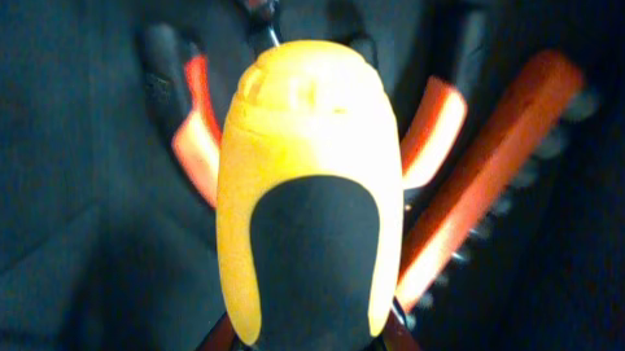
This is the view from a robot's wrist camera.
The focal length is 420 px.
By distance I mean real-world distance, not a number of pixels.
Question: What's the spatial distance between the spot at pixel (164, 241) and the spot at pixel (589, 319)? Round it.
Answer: approximately 16 cm

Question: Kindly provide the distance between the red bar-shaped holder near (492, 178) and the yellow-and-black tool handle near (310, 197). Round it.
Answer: approximately 11 cm

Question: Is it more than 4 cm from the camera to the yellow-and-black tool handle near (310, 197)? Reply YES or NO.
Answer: YES

